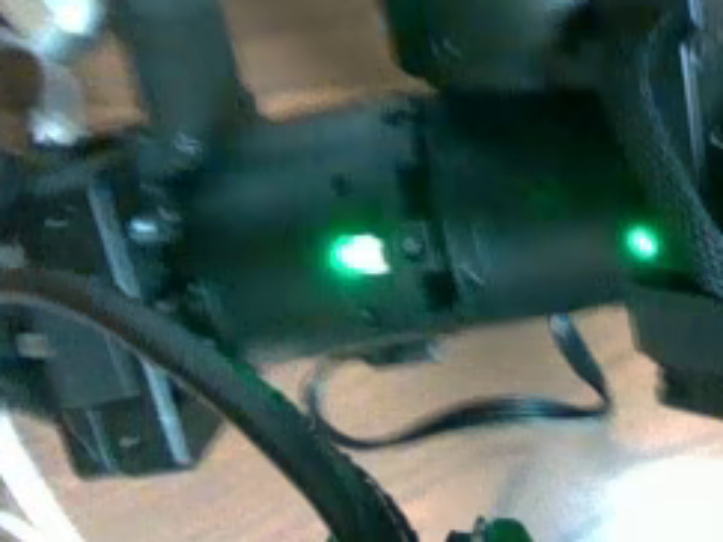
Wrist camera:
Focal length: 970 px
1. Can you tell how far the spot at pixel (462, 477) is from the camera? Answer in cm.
45.6
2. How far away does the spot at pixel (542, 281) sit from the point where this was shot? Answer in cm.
18.7
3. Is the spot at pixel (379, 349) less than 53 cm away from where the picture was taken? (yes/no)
yes
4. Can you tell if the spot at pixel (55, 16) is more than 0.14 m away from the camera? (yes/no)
yes
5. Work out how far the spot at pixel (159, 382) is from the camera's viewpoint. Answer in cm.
20.3
